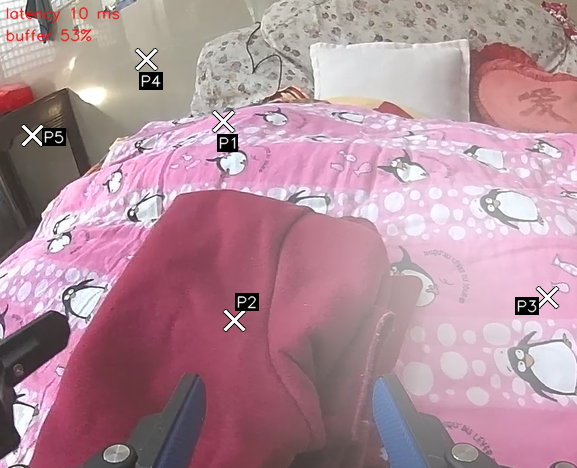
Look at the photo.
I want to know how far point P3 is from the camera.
21 cm
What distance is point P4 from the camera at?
136 cm
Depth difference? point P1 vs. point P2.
33 cm
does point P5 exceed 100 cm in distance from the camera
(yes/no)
yes
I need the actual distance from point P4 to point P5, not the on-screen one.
99 cm
